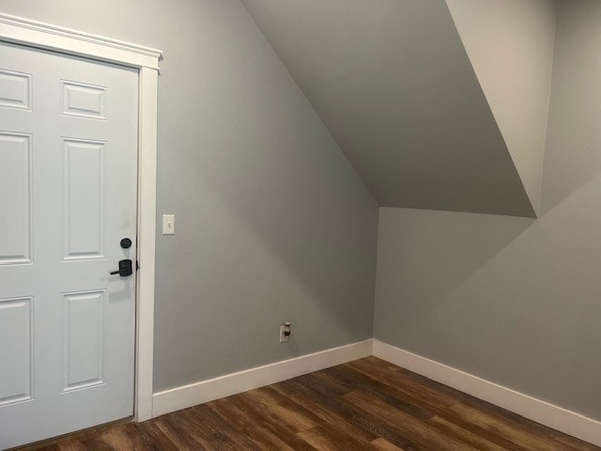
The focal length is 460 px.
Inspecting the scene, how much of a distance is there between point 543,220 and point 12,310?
2996 millimetres

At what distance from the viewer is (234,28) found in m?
2.88

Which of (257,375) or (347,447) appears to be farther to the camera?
(257,375)

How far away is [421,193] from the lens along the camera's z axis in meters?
3.40

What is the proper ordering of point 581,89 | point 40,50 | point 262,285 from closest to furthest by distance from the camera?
point 40,50
point 581,89
point 262,285

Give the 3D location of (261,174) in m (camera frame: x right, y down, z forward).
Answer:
(-0.26, -0.34, 3.09)

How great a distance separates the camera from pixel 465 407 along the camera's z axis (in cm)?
300

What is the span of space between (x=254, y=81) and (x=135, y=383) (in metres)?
2.00

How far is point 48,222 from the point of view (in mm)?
2309

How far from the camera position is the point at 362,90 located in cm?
290

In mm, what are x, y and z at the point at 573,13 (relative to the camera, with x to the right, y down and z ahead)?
(1575, -1223, 2656)

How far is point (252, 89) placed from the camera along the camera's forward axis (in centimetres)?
299

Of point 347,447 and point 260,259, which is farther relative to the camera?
point 260,259

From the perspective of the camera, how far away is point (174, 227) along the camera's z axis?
8.91ft

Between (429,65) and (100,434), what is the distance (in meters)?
2.68

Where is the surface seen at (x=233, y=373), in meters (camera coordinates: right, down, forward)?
(-0.45, 0.98, 3.06)

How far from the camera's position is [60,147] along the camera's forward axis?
231cm

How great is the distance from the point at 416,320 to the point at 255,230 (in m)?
1.49

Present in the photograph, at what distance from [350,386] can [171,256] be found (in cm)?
157

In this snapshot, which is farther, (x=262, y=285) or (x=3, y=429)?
(x=262, y=285)

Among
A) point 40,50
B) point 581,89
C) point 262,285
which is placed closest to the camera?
point 40,50

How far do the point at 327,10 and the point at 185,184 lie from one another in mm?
1276

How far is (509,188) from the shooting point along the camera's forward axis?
2.83 m
